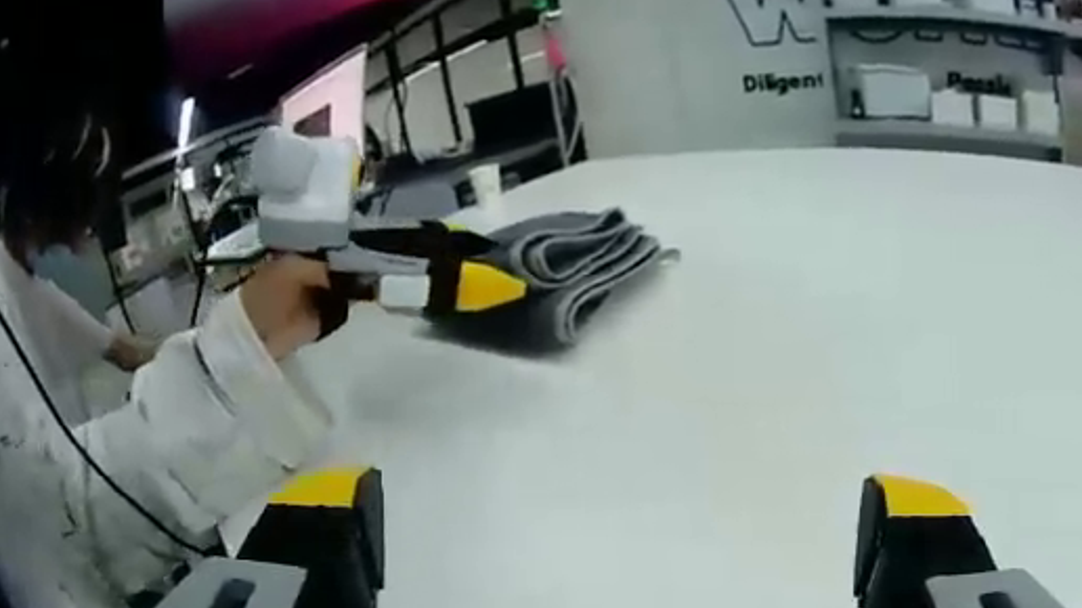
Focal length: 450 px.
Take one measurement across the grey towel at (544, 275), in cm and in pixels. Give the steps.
True size ~ 18.3 cm
Edge pixels: (476, 341), (616, 208)
Apparent size = sqrt((616 - 476)**2 + (341 - 208)**2) = 193 px
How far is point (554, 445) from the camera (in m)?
0.238
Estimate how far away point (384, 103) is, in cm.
476.0
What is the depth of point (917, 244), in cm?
39.0
